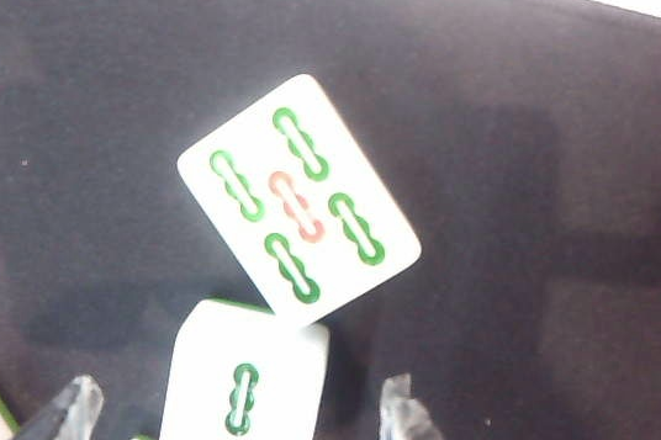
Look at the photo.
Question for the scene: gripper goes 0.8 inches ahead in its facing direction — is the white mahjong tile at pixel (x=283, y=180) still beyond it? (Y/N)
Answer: Y
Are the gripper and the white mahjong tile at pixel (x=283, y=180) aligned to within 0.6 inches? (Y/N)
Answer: N
